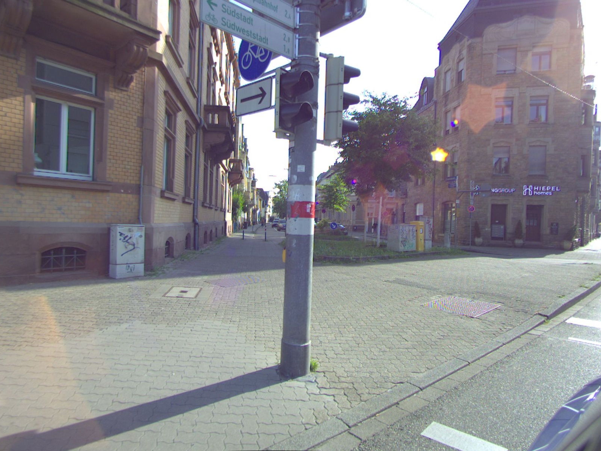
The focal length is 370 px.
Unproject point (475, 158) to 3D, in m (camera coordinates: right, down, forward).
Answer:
(12.90, -4.75, 28.51)

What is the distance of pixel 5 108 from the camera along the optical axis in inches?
237

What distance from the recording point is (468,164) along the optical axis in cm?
2862

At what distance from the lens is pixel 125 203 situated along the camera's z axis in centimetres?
776

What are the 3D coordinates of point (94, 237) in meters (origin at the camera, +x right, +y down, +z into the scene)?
(-4.13, 0.24, 7.21)

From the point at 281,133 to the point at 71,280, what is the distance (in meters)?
5.54

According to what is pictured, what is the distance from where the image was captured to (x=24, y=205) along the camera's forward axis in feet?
20.7

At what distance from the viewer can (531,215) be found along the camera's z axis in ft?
109

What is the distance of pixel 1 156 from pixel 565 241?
31.5 metres

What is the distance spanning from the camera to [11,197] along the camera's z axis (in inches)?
242

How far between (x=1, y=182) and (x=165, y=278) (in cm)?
323

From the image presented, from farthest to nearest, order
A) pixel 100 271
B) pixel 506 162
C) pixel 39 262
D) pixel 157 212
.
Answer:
pixel 506 162
pixel 157 212
pixel 100 271
pixel 39 262

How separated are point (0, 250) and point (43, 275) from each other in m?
0.80

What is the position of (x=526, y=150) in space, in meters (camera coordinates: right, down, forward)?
(16.07, -5.20, 27.83)

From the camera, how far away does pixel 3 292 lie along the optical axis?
555 cm

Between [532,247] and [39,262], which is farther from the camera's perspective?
[532,247]

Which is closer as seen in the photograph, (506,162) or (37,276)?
(37,276)

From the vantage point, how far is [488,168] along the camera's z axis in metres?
28.3

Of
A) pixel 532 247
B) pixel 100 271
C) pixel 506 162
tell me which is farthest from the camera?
pixel 506 162

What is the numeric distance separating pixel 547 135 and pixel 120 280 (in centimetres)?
3012

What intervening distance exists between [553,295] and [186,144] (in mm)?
11193

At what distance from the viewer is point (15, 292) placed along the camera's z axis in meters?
5.57

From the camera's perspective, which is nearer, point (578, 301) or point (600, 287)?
point (578, 301)
